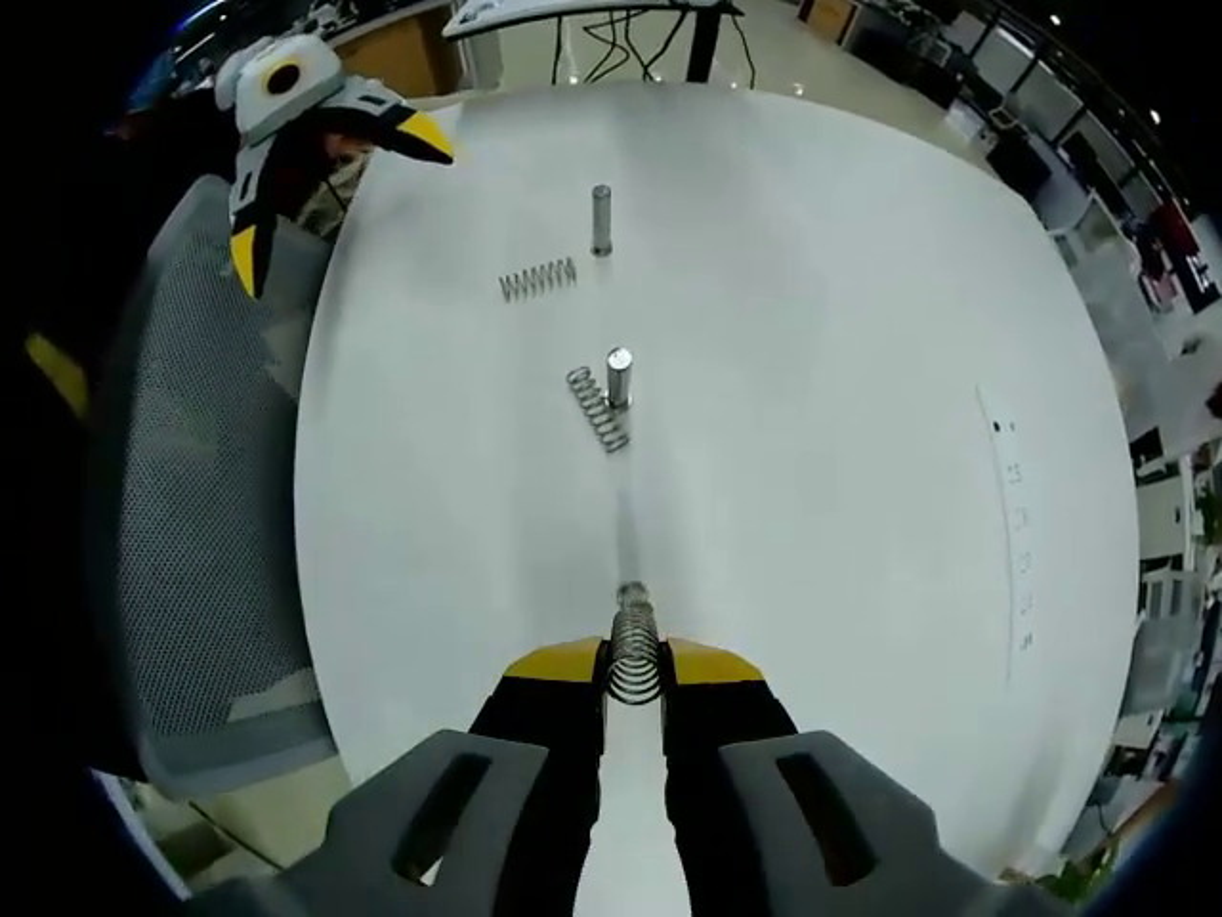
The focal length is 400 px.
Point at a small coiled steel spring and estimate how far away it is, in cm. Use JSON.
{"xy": [592, 402], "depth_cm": 23.9}
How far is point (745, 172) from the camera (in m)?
0.29
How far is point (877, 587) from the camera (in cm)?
22.4
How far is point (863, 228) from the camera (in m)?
0.29
